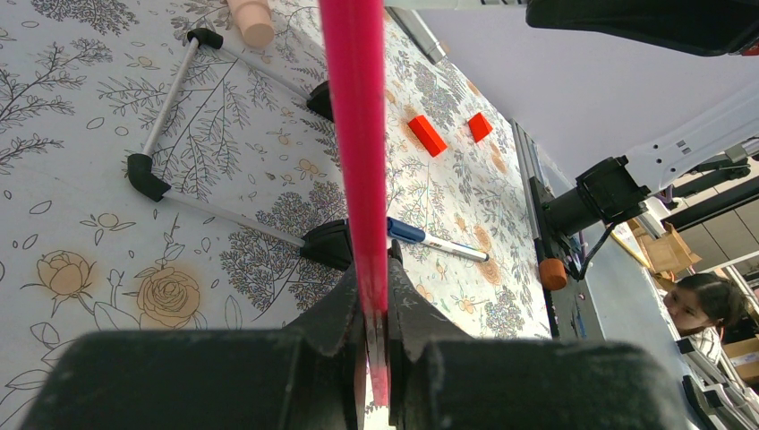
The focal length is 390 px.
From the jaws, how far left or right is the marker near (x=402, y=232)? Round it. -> Measured left/right from the fingertips, the marker near (x=402, y=232) sits 2 centimeters right.
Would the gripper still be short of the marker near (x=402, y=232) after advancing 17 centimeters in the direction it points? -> No
